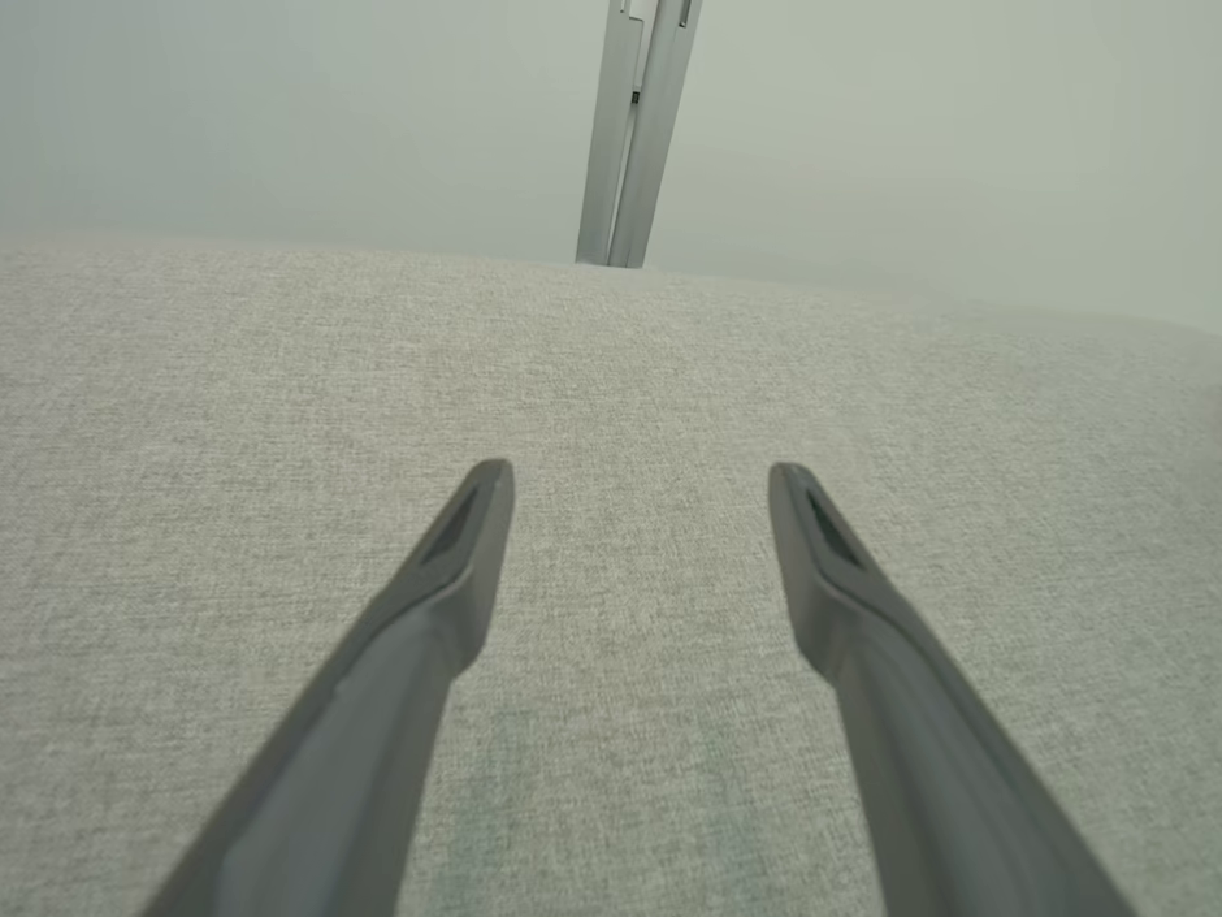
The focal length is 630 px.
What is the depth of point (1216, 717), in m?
0.178
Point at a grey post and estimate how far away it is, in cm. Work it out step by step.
Position in the image: (635, 130)
Endpoints: (593, 125), (671, 135)
Size in pixels = √((671 - 593)² + (135 - 125)²) = 79 px
Real size ≈ 7.6 cm
Depth = focal length · real size / size in pixels = 630 · 7.6 / 79 = 60.6 cm
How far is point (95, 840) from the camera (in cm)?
11.0
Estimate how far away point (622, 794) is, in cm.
13.3
